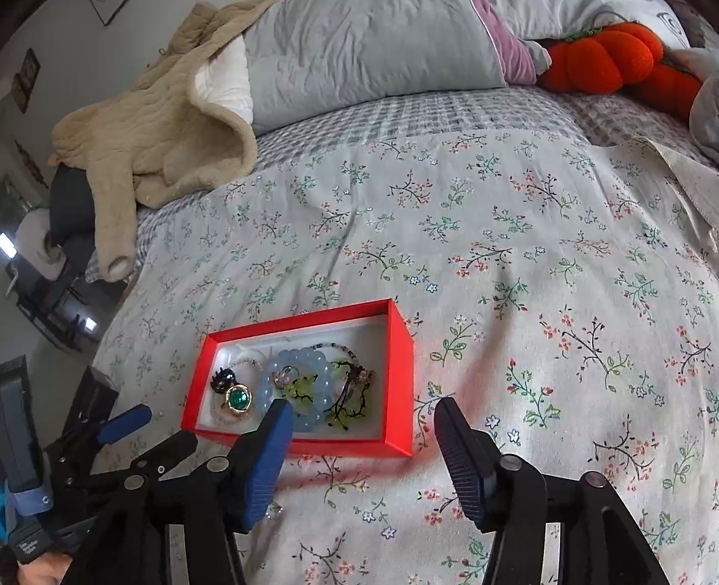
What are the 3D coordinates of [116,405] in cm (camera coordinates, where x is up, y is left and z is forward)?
(-15.5, 36.9, 32.7)

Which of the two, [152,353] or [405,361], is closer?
[405,361]

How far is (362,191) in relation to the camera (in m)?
0.391

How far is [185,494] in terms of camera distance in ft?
0.190

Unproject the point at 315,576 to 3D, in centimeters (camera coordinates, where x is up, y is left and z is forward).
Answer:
(-19.5, 3.2, 14.2)

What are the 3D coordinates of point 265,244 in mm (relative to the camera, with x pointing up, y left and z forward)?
(72, 137, 432)

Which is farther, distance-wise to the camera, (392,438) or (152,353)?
(152,353)

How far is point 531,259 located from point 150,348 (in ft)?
1.596

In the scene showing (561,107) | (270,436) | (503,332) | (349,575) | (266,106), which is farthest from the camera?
(266,106)

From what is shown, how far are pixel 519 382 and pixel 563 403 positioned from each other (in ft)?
0.122

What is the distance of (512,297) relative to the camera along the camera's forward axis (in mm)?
221

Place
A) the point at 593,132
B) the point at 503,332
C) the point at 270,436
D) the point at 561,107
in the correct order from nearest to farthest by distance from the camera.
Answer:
1. the point at 270,436
2. the point at 503,332
3. the point at 593,132
4. the point at 561,107

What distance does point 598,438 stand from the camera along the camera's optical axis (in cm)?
13.8

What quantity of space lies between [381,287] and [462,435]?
201 millimetres

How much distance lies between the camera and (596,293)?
19.7 centimetres

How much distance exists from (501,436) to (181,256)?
61.2cm

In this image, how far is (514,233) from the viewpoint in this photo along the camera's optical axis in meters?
0.283

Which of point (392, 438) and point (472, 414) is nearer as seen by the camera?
point (392, 438)

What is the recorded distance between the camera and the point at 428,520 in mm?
152

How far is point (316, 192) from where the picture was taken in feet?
1.350

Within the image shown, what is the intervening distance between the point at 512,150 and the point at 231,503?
1.358ft

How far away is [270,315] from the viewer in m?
0.311

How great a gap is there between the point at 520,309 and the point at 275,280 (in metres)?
0.263
